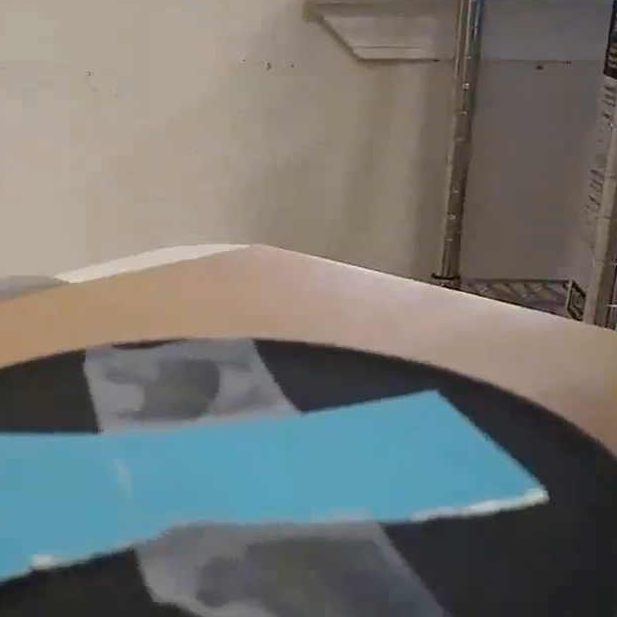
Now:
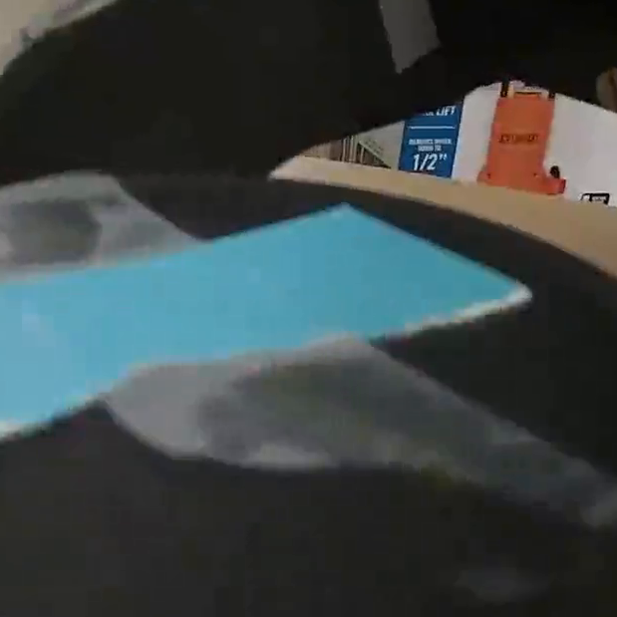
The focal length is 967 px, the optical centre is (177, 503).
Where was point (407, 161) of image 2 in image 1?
out of view
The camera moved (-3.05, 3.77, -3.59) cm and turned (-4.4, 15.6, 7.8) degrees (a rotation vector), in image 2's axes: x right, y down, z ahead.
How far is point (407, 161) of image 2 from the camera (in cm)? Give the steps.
In image 1: out of view, so can't triangulate
Depth ≈ 69.9 cm
